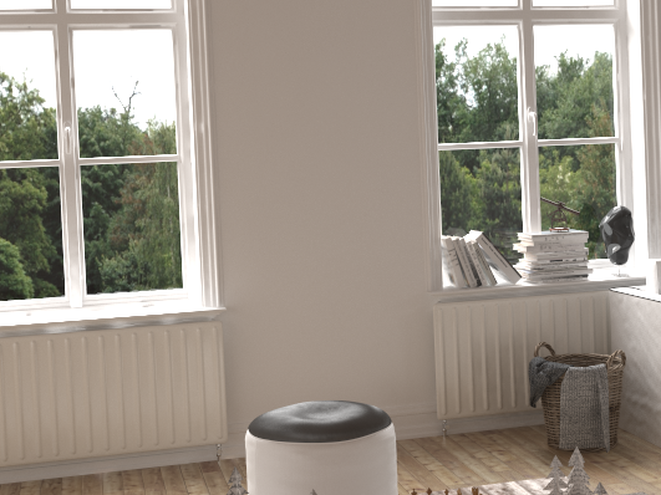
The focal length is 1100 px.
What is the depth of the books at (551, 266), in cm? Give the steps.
Edge pixels: (515, 267), (587, 267)
Real size ≈ 34.7 cm
Size in the image = 587 - 515 = 72 px
Distance from the camera = focal length × real size / size in the image = 1100 × 34.7 / 72 = 530.1 cm
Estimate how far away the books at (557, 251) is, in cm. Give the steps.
Edge pixels: (517, 251), (588, 251)
Real size ≈ 34.2 cm
Size in the image = 588 - 517 = 71 px
Distance from the camera = focal length × real size / size in the image = 1100 × 34.2 / 71 = 529.9 cm
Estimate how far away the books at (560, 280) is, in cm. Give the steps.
Edge pixels: (524, 281), (587, 278)
Real size ≈ 30.3 cm
Size in the image = √((587 - 524)² + (281 - 278)²) = 63 px
Distance from the camera = focal length × real size / size in the image = 1100 × 30.3 / 63 = 529.0 cm
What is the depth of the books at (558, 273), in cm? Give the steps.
Edge pixels: (517, 270), (590, 270)
Real size ≈ 35.1 cm
Size in the image = 590 - 517 = 73 px
Distance from the camera = focal length × real size / size in the image = 1100 × 35.1 / 73 = 528.9 cm
